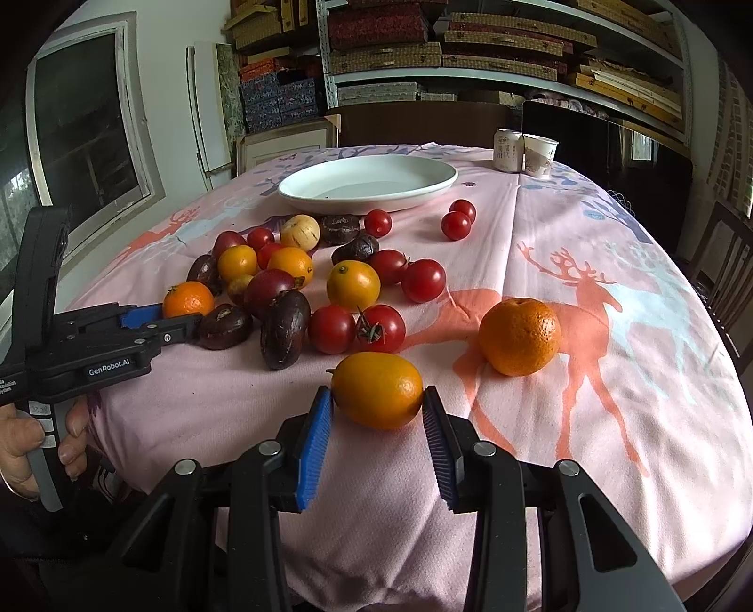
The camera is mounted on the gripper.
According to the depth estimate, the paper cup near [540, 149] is 43 centimeters from the camera.
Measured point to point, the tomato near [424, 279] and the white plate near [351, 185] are 31 centimeters apart.
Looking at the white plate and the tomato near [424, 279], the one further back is the white plate.
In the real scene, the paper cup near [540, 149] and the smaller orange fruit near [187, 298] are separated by 60 centimeters, point to point.
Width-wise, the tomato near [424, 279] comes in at 3 centimeters.
